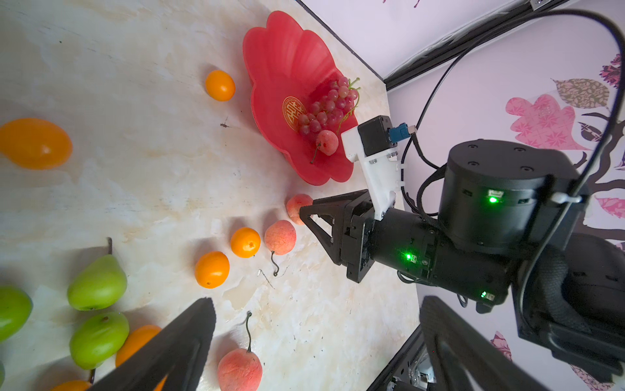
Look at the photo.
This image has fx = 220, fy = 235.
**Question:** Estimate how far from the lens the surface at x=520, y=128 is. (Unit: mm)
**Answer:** 561 mm

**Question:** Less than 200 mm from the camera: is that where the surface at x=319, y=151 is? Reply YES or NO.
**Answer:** NO

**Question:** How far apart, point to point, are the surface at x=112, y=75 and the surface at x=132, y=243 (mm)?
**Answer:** 146 mm

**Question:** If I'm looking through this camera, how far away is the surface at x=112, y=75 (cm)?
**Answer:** 20.1 cm

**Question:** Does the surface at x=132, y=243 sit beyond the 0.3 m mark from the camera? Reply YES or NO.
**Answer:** NO

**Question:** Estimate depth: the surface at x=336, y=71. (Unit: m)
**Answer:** 0.411 m

